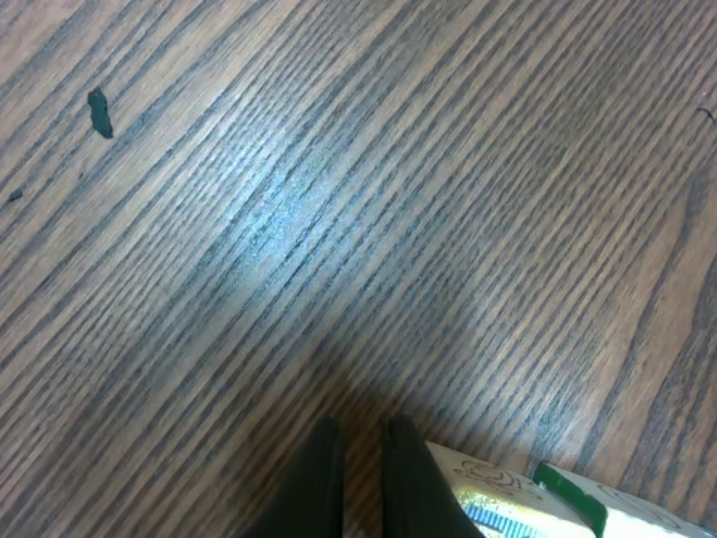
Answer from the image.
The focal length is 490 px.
- Report the depth value at point (260,507). Report lengths in millimeters. Tell me briefly.
- Estimated at 113 mm.
- Please tell me the depth of point (347,311) as seen from the camera. Report lengths in millimeters. Answer in a sentence.
- The depth is 119 mm.
- How far away does point (520,163) sit from the point where this was shot? Report lengths in millimeters. Answer in a sentence.
- It's 125 mm away.
- How far back from the lens is point (374,432)? Report lengths in millimeters. Answer in a sentence.
- Point (374,432) sits about 116 mm away.
- Point (362,366) and point (251,26): distance? Report lengths in millimeters. Tell me briefly.
- roughly 91 mm
- I'd like the distance from the camera to point (251,26). Report lengths in millimeters. Answer in a sentence.
- It's about 124 mm away.
- For this image, determine the depth of point (362,366). Report lengths in millimeters. Answer in a sentence.
- Point (362,366) sits about 117 mm away.
